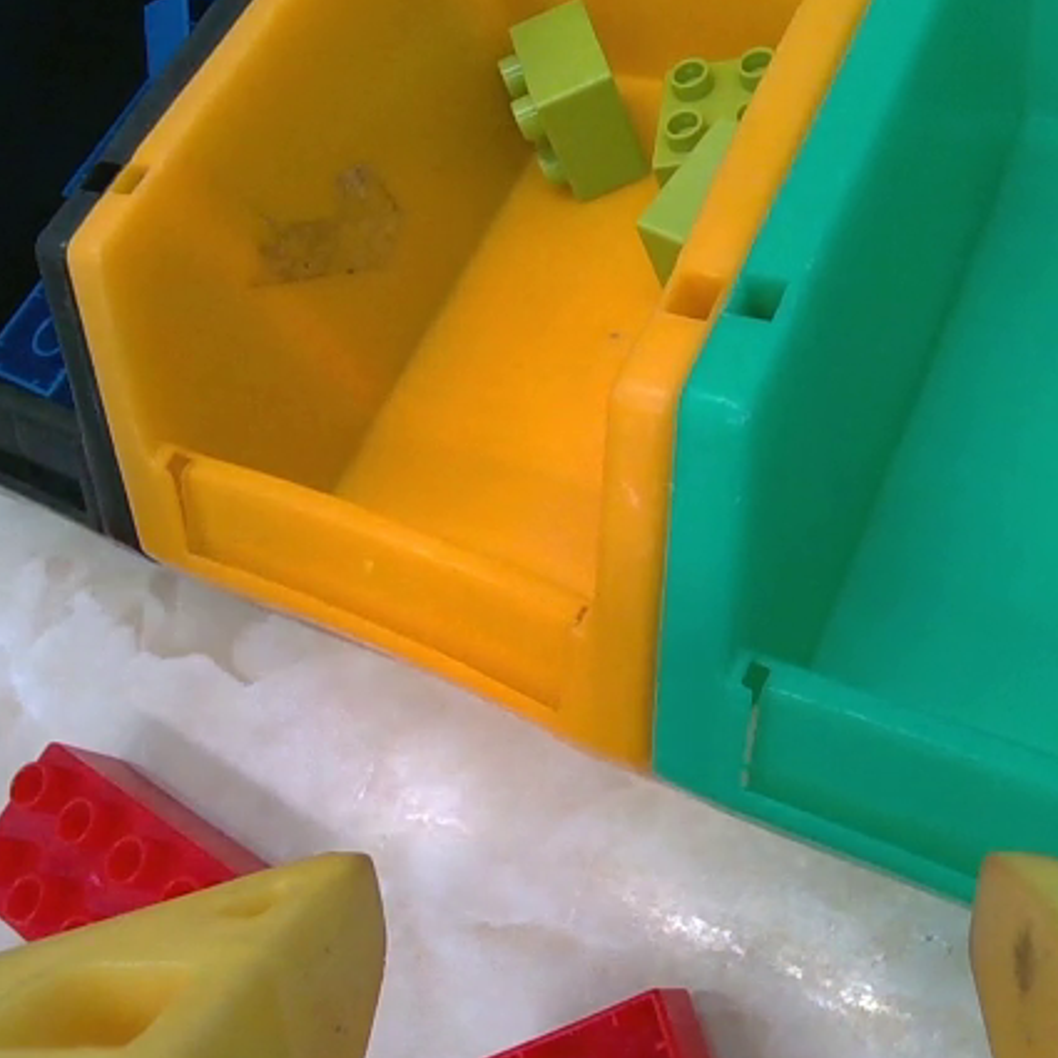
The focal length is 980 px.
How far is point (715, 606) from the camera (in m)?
0.132
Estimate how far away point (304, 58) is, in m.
0.191
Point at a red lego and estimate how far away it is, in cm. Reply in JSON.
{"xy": [88, 845], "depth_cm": 18.9}
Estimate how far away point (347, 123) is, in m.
0.204
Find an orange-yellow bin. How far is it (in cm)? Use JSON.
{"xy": [392, 367], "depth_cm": 23.6}
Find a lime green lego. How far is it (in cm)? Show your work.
Location: (568, 110)
Endpoints: (531, 17), (603, 192)
Span in the image = √((603 - 531)² + (192 - 17)²) = 189 px
True span ≈ 4.3 cm
Distance from the camera = focal length · true span / span in the image = 980 · 4.3 / 189 = 22.3 cm
